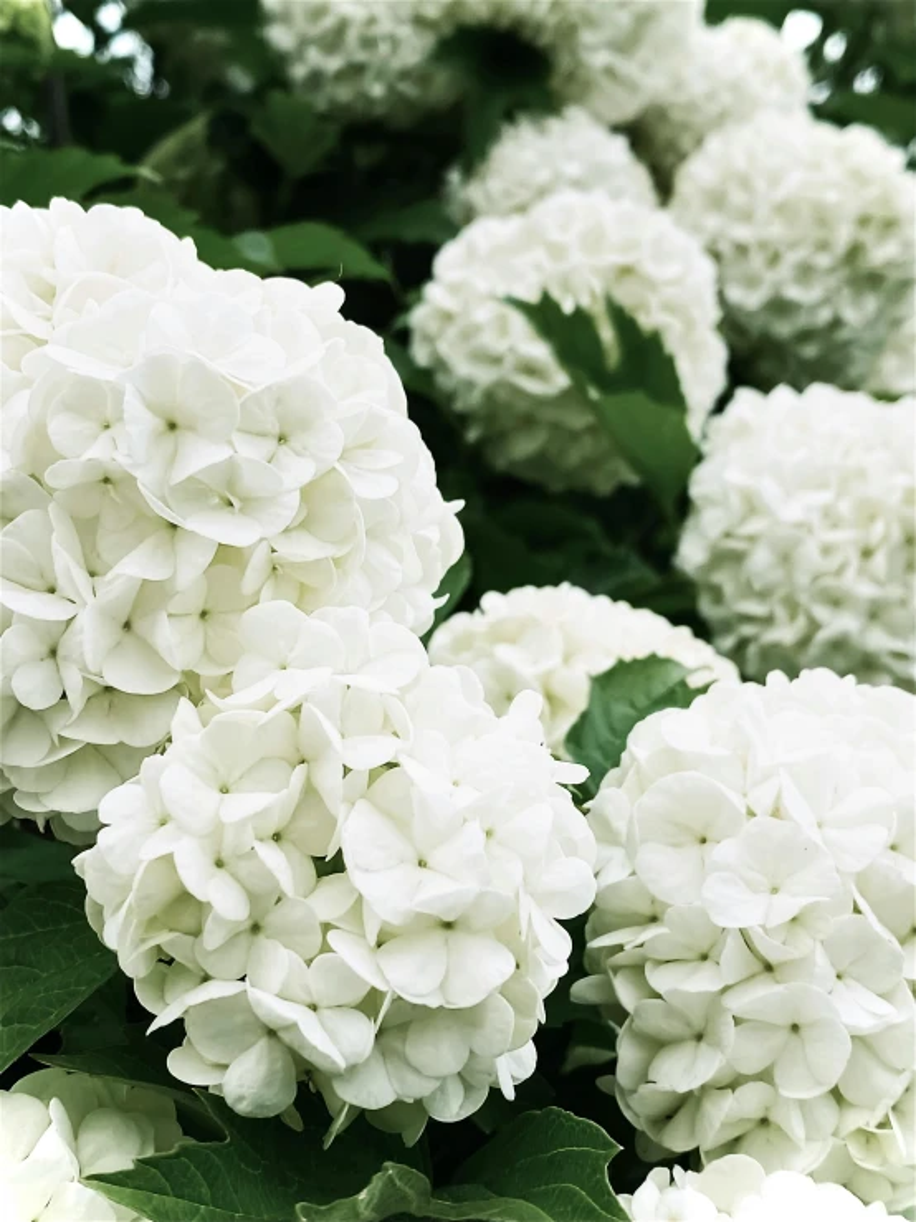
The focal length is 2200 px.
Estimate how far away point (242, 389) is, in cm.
41.8
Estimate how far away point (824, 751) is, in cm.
44.8
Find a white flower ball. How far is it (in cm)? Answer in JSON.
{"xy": [344, 875], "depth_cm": 39.7}
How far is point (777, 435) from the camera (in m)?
0.652
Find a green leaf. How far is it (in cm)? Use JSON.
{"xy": [625, 392], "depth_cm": 65.0}
